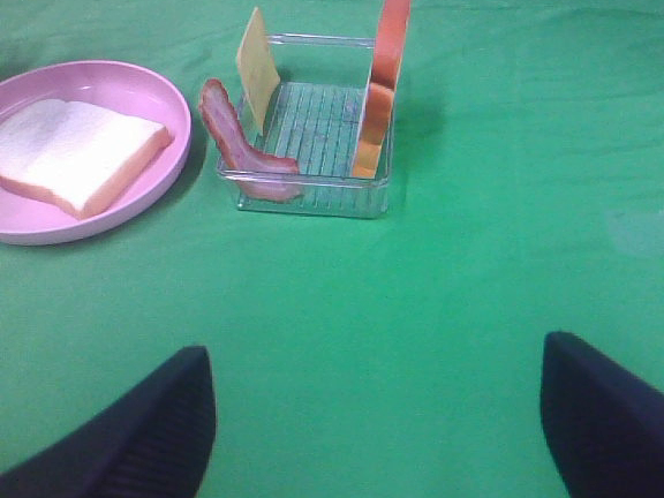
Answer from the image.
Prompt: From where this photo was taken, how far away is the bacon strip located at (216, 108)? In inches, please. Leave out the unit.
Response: 16.9

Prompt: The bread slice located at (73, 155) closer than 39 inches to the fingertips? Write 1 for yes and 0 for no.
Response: 1

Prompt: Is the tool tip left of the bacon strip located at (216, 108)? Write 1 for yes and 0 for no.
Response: 0

